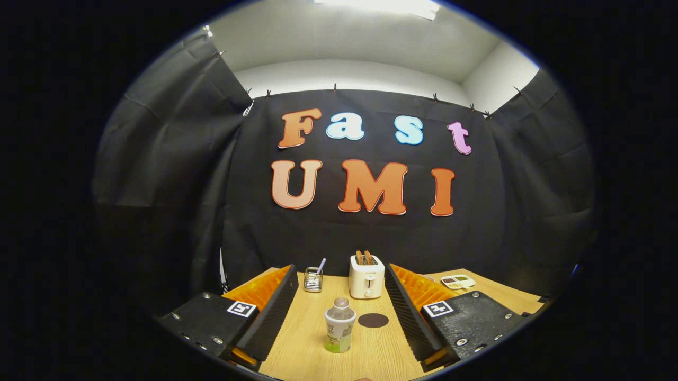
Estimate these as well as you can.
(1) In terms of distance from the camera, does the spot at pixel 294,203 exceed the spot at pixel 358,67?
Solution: no
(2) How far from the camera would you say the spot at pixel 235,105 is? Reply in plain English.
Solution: Estimated at 93.6 cm.
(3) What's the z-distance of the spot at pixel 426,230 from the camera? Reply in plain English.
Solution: Maybe 83.2 cm.
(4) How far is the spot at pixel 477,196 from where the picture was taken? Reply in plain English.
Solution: The camera is 84.3 cm from the spot at pixel 477,196.
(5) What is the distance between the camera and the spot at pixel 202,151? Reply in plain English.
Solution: 67.7 cm, roughly.
